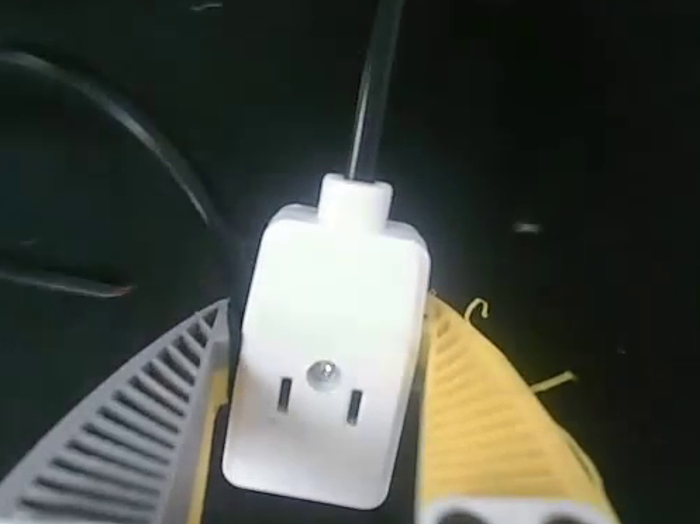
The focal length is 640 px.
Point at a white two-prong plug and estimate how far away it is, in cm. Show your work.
Pixel: (340, 283)
Edge pixels: (302, 497), (358, 182)
Size in the image = √((358 − 302)² + (497 − 182)²) = 320 px
True size ≈ 6.1 cm
Distance from the camera = focal length × true size / size in the image = 640 × 6.1 / 320 = 12.2 cm
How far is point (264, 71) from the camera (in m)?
0.194
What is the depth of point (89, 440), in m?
0.089
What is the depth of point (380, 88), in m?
0.124
